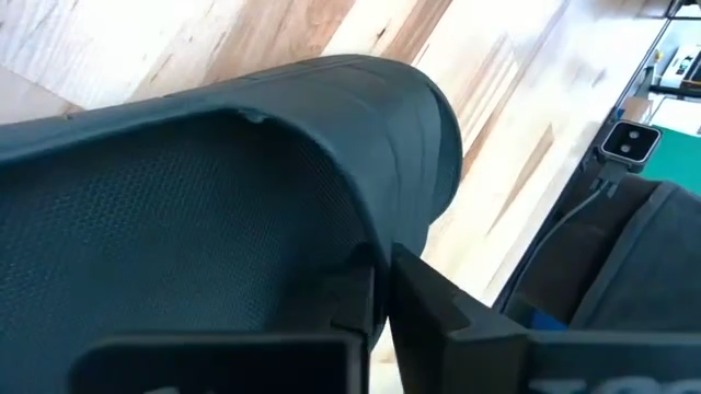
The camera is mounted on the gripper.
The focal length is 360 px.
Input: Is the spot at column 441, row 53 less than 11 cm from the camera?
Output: no
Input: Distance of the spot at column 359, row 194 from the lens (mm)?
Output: 87 mm
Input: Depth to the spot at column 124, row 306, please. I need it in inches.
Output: 4.3 in
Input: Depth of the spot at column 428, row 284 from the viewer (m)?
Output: 0.077 m
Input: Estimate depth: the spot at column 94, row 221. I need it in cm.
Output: 9.7 cm
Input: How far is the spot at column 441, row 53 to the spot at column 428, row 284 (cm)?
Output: 15.0 cm
